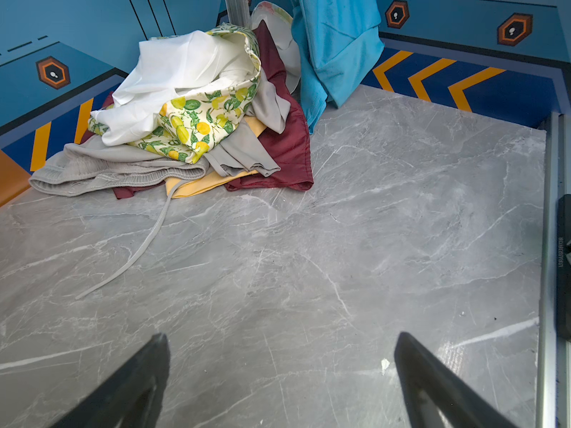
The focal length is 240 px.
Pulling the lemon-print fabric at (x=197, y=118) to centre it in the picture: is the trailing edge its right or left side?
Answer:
Left.
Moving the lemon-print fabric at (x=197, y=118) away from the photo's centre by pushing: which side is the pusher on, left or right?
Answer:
Right.
